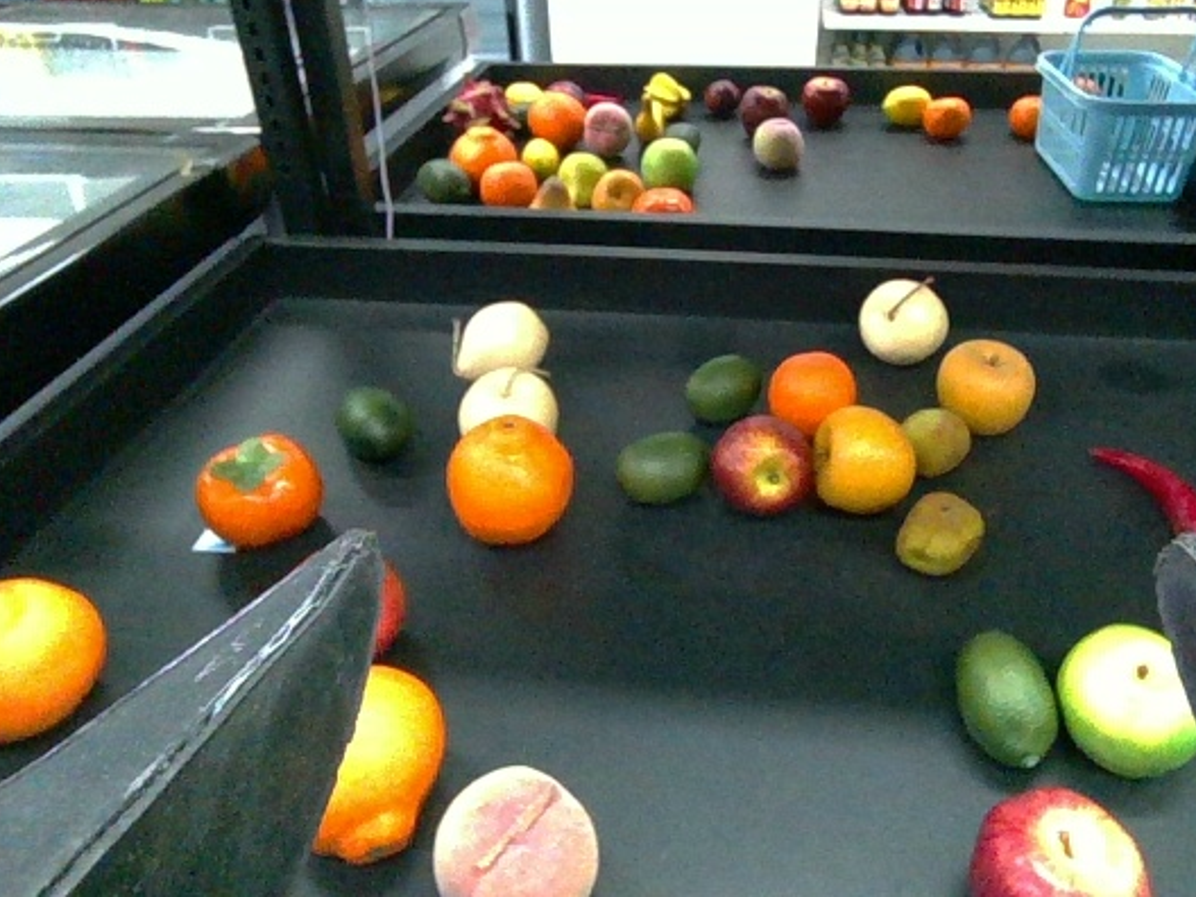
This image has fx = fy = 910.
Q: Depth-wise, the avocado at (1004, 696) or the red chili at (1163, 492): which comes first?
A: The avocado.
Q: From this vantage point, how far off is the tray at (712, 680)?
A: 60.1 cm.
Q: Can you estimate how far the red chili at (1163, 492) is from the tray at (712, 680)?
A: 40.8 cm.
